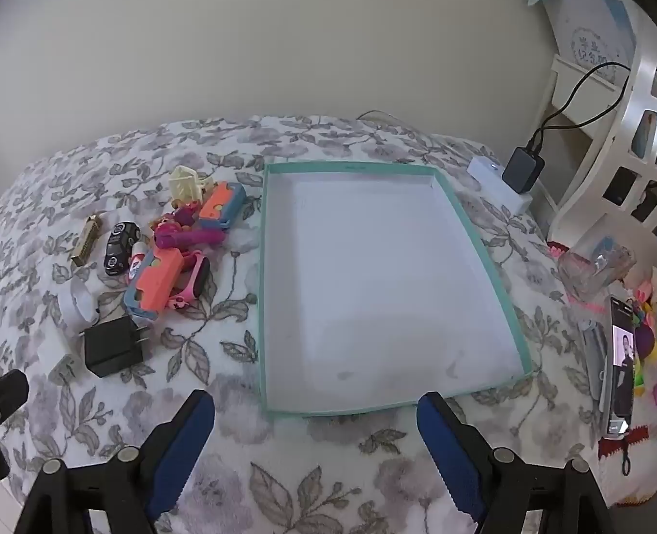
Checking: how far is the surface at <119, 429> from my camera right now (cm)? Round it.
That's 18 centimeters.

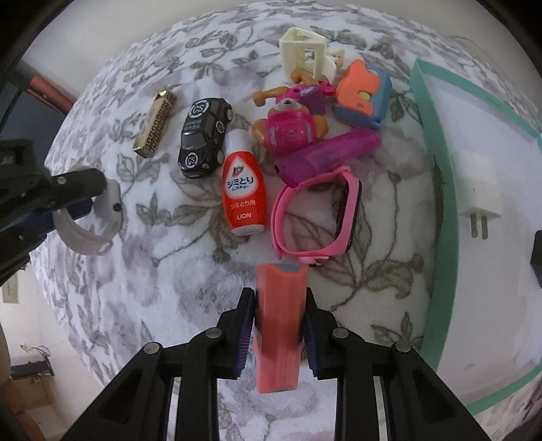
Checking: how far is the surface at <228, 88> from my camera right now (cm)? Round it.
That's 16 centimeters.

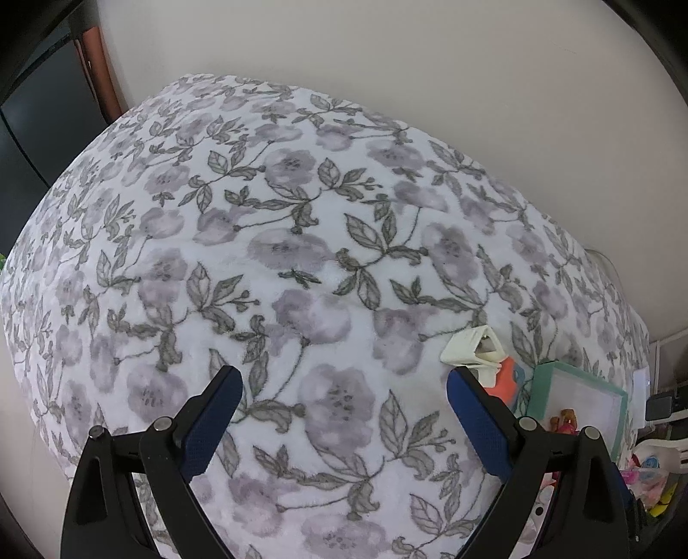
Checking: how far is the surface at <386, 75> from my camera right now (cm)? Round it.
That's 30 centimeters.

